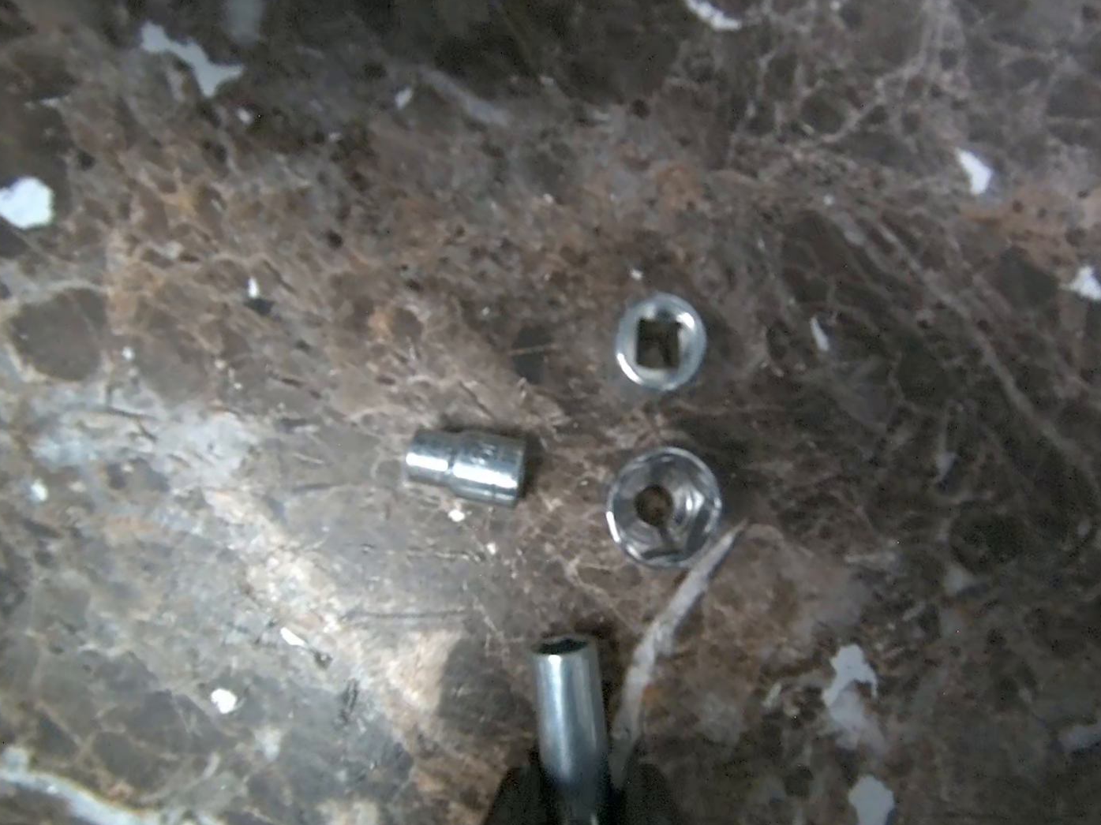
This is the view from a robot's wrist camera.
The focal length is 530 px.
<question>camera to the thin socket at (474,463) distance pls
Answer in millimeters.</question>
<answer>84 millimeters.</answer>
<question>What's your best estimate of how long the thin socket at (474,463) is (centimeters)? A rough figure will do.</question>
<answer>2 centimeters.</answer>
